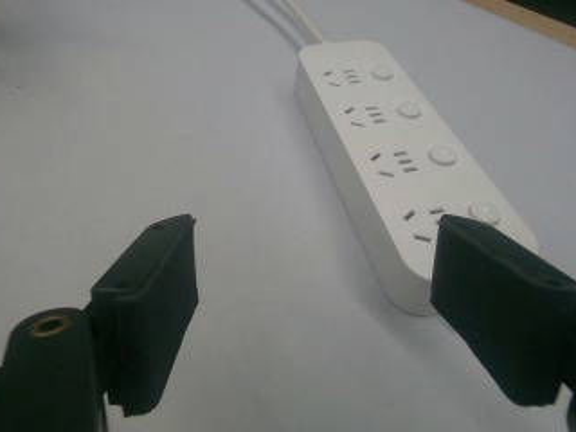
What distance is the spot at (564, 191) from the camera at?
25.1 cm
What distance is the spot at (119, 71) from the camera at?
30.5 cm
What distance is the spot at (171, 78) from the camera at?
30.3 cm
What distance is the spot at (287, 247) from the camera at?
20.9 cm
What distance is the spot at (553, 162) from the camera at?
26.7 cm
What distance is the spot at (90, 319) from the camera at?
6.5 cm
